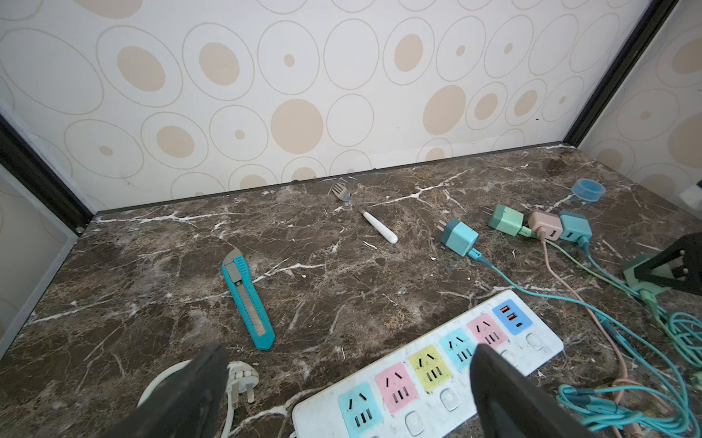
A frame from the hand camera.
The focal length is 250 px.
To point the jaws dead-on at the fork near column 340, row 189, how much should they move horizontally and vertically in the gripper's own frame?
0.3 inches to the left, 3.2 inches down.
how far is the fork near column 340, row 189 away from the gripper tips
16.2 inches.
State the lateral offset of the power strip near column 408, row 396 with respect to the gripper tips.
2.5 inches to the right.
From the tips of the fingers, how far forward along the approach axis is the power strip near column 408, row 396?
3.2 inches.
